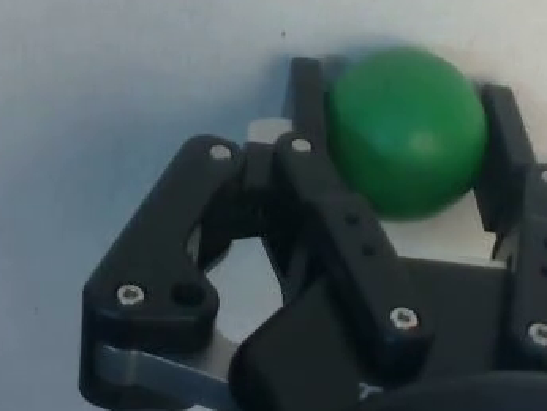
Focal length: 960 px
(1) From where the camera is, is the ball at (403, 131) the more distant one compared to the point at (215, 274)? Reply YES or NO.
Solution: NO.
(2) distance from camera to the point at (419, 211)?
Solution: 22.6 cm.
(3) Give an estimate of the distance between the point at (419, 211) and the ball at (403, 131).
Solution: It's about 2.1 cm.
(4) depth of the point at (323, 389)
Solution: I'd say 13.8 cm.
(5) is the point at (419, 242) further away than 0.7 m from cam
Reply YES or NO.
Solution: NO.
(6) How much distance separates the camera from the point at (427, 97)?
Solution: Somewhere near 22.0 cm.
